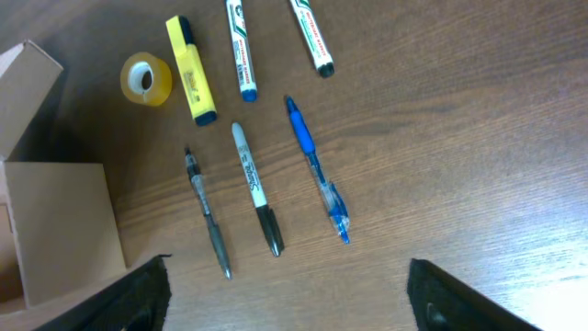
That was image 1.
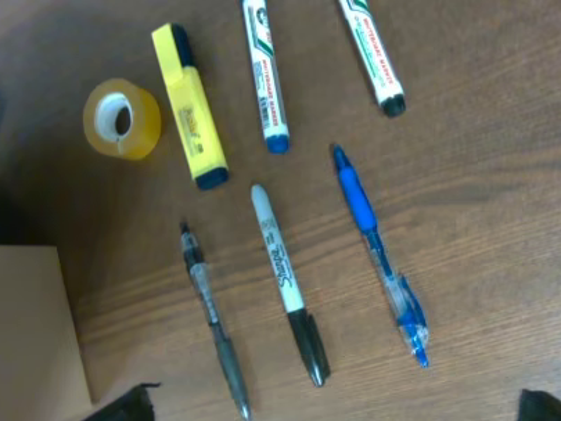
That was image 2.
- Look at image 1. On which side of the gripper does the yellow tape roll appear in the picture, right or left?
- Left.
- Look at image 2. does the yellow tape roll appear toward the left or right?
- Left.
